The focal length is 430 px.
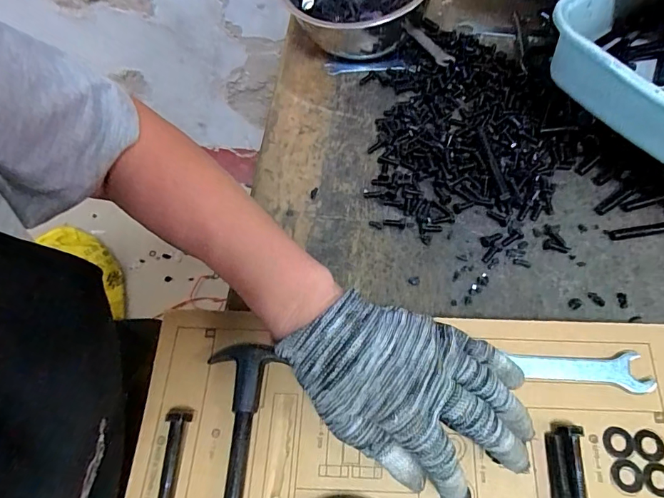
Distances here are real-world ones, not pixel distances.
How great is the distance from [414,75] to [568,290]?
280 millimetres

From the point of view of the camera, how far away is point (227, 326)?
1.054ft

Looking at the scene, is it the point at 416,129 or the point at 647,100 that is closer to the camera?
the point at 647,100

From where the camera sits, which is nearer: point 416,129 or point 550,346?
point 550,346

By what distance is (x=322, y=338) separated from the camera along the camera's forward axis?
0.257 metres

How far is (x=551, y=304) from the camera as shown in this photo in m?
0.349

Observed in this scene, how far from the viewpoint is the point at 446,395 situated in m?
0.245

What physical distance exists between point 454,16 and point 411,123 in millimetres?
220

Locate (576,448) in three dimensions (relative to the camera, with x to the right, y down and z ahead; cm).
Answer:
(15.6, 12.7, 26.4)

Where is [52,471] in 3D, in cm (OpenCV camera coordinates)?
(-12.1, 9.7, 19.7)

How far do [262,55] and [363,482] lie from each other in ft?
2.742

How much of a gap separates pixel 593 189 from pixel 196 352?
0.387 meters

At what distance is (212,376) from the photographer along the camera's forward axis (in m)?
0.310

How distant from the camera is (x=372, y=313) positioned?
27.2 centimetres

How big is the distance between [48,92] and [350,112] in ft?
0.921

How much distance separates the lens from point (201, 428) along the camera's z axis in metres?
0.296

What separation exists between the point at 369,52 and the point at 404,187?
0.173 meters

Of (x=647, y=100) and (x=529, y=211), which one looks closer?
(x=647, y=100)

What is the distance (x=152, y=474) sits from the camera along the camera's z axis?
0.283m

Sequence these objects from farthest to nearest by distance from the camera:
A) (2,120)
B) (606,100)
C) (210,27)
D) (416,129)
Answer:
(210,27) > (416,129) > (606,100) > (2,120)

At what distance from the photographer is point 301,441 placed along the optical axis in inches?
11.33

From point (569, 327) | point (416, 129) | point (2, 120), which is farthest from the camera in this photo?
point (416, 129)

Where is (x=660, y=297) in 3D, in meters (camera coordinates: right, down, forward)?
(0.278, 0.041, 0.348)
